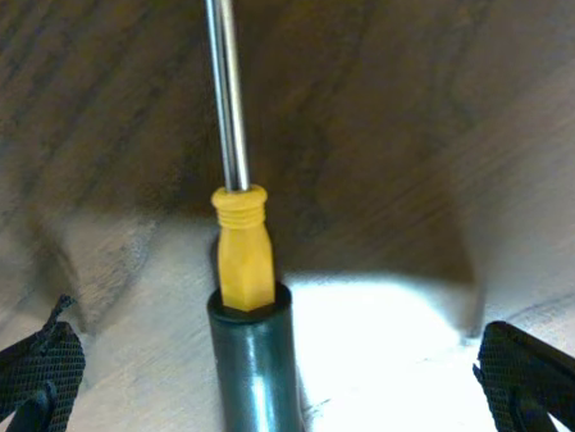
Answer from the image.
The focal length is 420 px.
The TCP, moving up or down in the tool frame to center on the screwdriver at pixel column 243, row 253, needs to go 2.9 cm up.
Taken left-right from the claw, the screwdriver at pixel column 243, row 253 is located 0.6 cm to the left.
